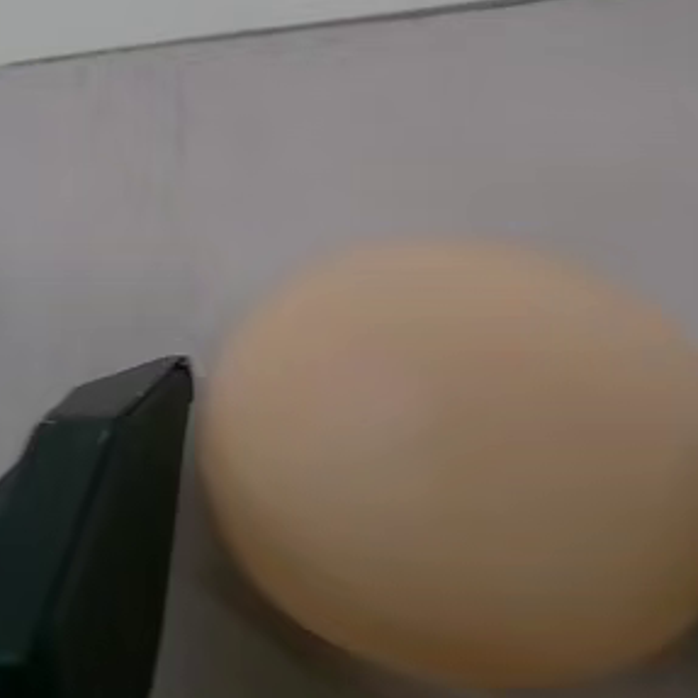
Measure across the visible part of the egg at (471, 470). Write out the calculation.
Real size ≈ 4.1 cm
Edges: (405, 672), (543, 257)
Apparent size = √((543 - 405)² + (672 - 257)²) = 437 px
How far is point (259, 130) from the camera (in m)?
0.121
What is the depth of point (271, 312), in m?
0.094
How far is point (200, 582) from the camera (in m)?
0.089
